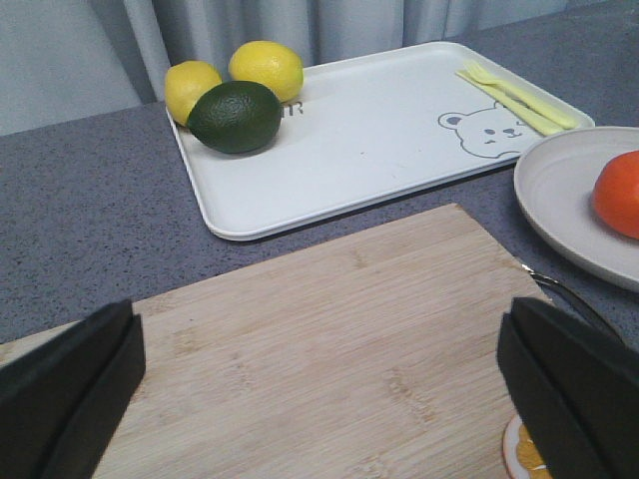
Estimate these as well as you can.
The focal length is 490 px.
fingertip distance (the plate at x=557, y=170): 38.3 centimeters
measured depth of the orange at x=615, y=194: 35.2 centimeters
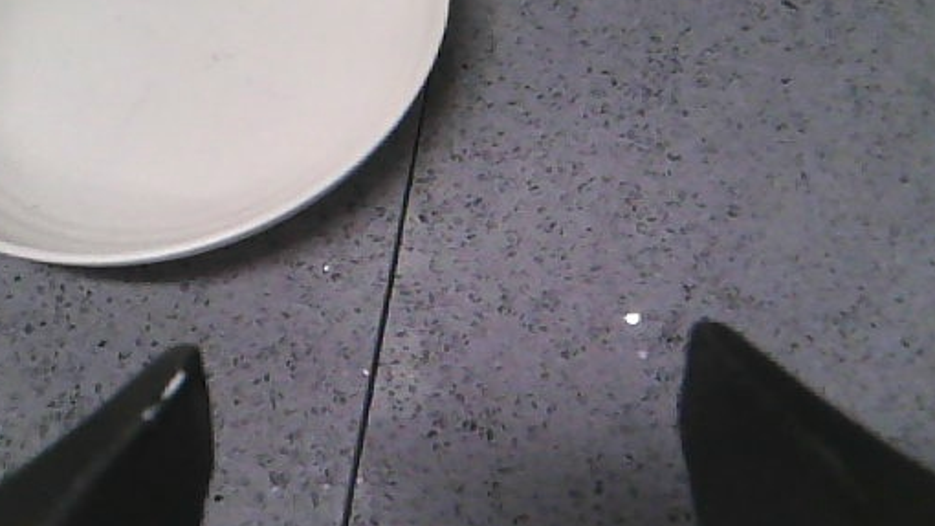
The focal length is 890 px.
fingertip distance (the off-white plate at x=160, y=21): 25.2 centimeters
